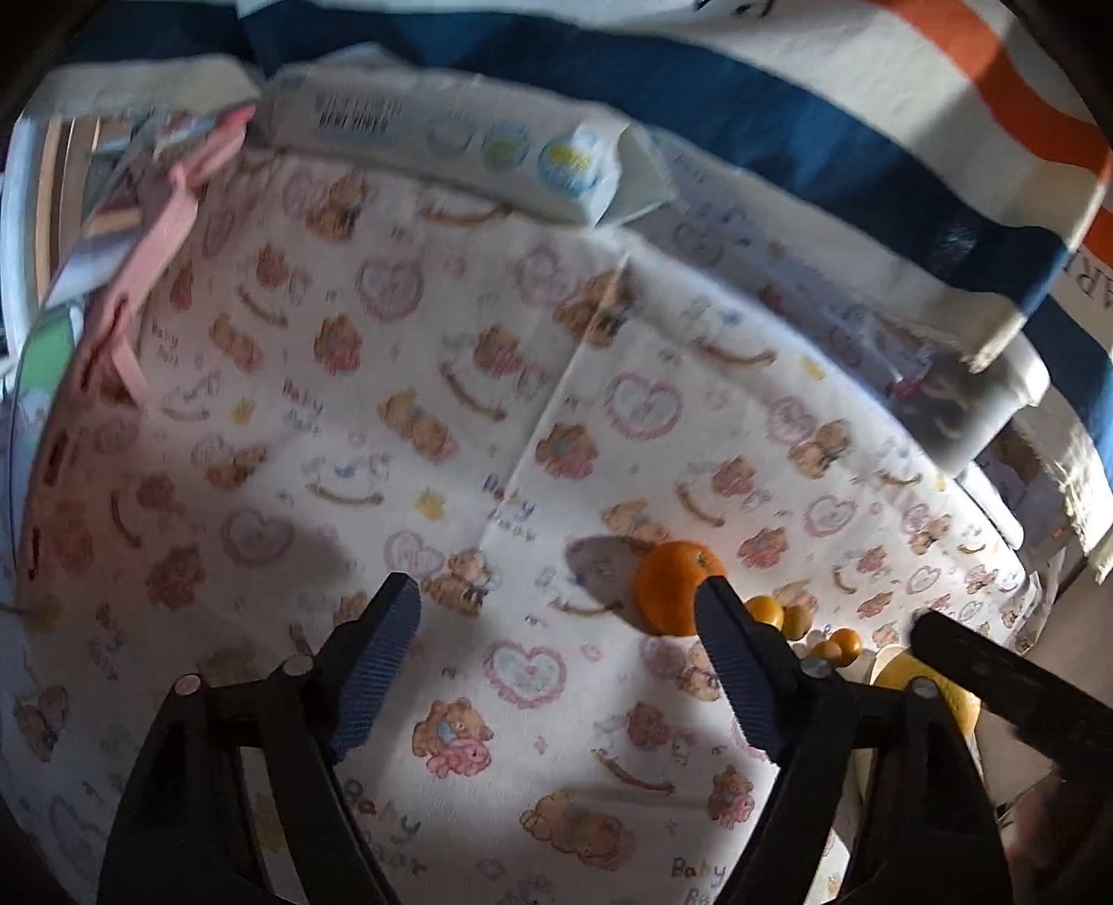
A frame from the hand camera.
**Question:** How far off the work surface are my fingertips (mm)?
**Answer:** 62 millimeters.

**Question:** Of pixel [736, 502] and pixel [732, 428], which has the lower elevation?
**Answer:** Pixel [736, 502].

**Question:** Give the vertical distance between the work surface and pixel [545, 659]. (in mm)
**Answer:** 0 millimeters.

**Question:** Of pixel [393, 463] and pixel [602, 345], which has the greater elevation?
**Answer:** Pixel [602, 345].

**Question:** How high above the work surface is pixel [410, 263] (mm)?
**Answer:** 103 millimeters.

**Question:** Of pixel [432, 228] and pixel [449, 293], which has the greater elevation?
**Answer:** Pixel [432, 228].

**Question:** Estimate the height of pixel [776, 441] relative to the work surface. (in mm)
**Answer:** 102 millimeters.

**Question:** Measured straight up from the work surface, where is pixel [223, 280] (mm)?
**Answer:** 63 millimeters.

